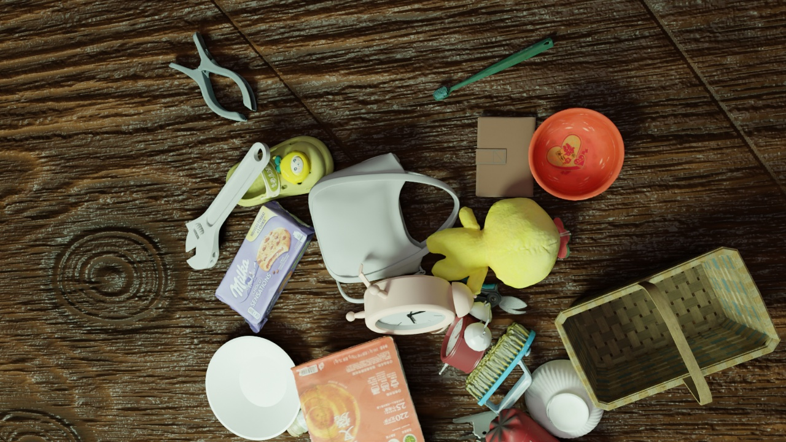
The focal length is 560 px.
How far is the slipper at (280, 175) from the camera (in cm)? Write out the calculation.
Opposite edges: (246, 190), (333, 169)
Real size across the line of sight ≈ 14.2 cm
Size in the image = √((333 - 246)² + (190 - 169)²) = 89 px
Distance from the camera = focal length · real size / size in the image = 560 · 14.2 / 89 = 89.3 cm
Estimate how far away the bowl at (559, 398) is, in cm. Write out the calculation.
Opposite edges: (537, 367), (582, 436)
Real size across the line of sight ≈ 12.2 cm
Size in the image = √((582 - 537)² + (436 - 367)²) = 82 px
Distance from the camera = focal length · real size / size in the image = 560 · 12.2 / 82 = 83.3 cm
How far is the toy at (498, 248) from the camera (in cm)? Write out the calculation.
Opposite edges: (432, 268), (568, 242)
Real size across the line of sight ≈ 20.3 cm
Size in the image = √((568 - 432)² + (268 - 242)²) = 138 px
Distance from the camera = focal length · real size / size in the image = 560 · 20.3 / 138 = 82.4 cm
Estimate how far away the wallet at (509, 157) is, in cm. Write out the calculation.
Opposite edges: (505, 116), (505, 197)
Real size across the line of sight ≈ 12.2 cm
Size in the image = 197 - 116 = 81 px
Distance from the camera = focal length · real size / size in the image = 560 · 12.2 / 81 = 84.3 cm
